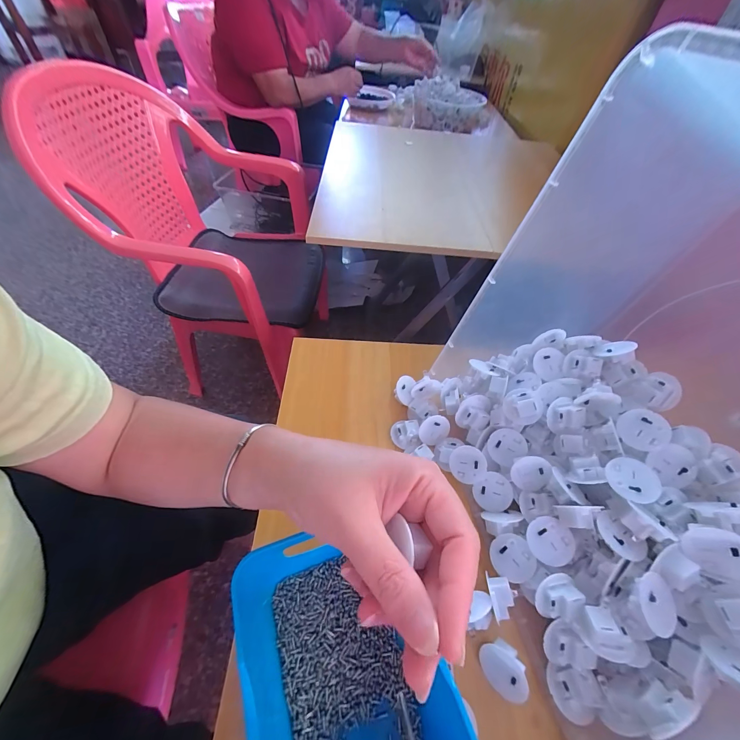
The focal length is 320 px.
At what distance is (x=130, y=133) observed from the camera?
803 mm

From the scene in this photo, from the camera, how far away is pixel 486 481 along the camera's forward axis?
0.285m

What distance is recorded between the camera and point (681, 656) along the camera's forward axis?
0.199 metres

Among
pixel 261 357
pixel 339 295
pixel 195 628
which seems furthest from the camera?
pixel 339 295

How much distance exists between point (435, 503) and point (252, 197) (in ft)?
4.402

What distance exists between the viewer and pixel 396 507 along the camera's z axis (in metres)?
0.157

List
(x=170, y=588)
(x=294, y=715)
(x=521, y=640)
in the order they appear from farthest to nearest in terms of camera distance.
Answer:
(x=170, y=588)
(x=521, y=640)
(x=294, y=715)

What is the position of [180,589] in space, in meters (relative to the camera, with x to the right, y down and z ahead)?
(-0.256, 0.296, 0.427)

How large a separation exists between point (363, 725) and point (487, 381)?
275 mm

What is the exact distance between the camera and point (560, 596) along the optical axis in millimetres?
217

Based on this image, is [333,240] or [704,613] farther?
[333,240]

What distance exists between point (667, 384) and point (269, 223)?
1.310 metres

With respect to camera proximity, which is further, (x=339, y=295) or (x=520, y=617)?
(x=339, y=295)

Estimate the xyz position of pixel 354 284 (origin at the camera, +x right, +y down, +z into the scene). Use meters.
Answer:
(-0.062, -0.333, 1.242)

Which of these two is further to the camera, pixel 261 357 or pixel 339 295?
pixel 339 295

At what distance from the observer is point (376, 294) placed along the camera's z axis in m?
1.157

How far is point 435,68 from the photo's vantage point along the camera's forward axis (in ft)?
4.660

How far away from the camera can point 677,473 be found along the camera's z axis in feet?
0.809

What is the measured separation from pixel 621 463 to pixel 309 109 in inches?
61.47

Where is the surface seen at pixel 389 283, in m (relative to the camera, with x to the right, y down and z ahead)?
(0.073, -0.317, 1.161)

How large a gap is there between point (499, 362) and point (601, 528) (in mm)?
159

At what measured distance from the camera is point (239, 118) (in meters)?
1.411

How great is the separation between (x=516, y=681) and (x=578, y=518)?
113 millimetres
